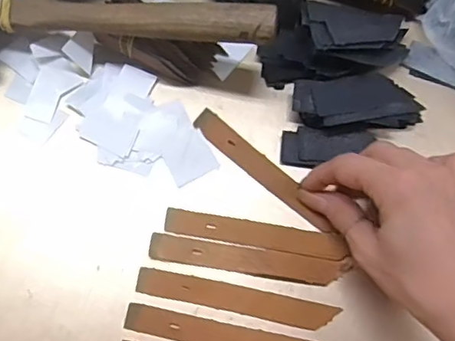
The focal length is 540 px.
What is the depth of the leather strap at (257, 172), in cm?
36.3
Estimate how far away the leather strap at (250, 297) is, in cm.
33.8
